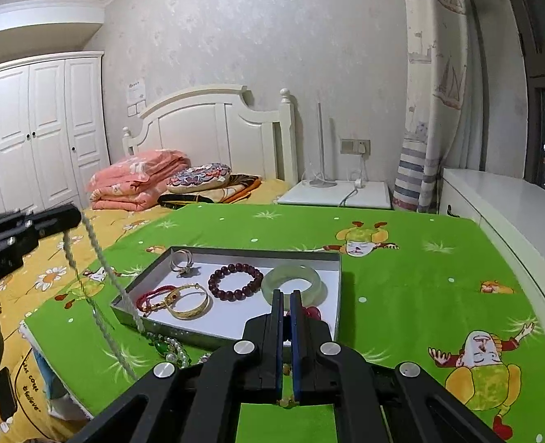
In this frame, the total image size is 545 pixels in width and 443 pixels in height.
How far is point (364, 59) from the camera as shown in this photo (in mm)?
1116

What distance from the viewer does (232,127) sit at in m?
1.540

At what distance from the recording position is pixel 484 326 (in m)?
0.202

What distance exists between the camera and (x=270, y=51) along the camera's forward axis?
1287 millimetres

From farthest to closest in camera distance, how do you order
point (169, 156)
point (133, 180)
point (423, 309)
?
1. point (169, 156)
2. point (133, 180)
3. point (423, 309)

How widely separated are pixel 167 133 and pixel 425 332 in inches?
77.81

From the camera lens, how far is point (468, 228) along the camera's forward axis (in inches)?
16.91

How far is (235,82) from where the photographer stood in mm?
1449

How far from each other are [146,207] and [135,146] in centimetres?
91.5

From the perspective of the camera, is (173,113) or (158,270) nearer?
(158,270)

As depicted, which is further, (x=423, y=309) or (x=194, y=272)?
(x=194, y=272)

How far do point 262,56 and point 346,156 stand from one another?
80.9 cm

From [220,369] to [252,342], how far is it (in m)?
0.016

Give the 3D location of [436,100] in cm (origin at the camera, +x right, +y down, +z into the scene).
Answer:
(53.1, -41.0, 63.7)

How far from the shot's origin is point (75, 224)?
0.533 ft

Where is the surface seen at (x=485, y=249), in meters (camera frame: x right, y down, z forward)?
(0.397, 0.045, 0.348)

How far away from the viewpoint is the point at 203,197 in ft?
3.980

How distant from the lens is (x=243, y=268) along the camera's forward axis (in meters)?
0.381

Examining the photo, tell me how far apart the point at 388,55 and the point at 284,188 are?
97.8cm

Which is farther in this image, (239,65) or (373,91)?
(239,65)

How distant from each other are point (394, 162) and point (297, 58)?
32.22 inches

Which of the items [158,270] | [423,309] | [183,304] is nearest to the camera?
[423,309]

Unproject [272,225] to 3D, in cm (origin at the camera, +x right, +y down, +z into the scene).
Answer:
(0.0, 0.8, 54.4)
